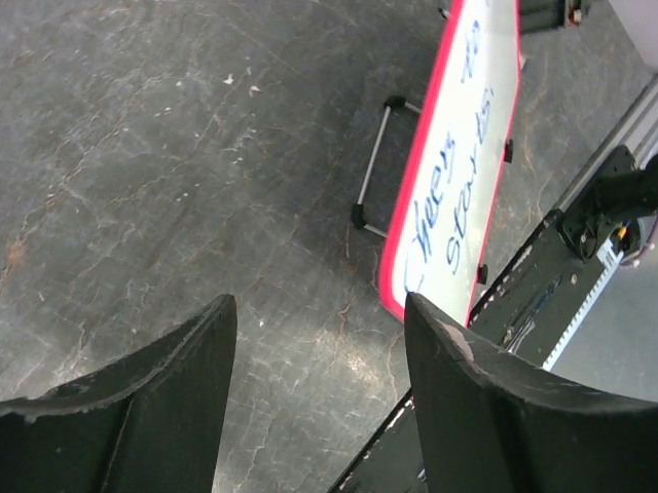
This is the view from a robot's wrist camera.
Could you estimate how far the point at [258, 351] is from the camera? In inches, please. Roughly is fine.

16 inches.

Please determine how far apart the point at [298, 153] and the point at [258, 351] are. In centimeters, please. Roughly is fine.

19 centimeters.

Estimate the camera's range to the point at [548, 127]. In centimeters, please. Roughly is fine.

60 centimeters.

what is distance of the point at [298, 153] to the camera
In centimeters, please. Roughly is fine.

44 centimeters.

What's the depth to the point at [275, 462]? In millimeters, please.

394 millimeters.

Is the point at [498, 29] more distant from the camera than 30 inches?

No.

